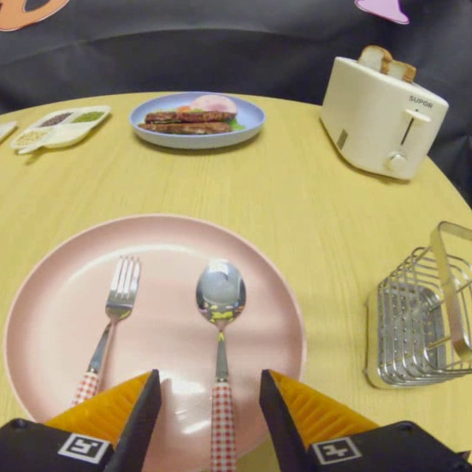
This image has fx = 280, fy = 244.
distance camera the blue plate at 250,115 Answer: 0.386 m
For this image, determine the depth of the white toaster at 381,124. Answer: 0.257 m
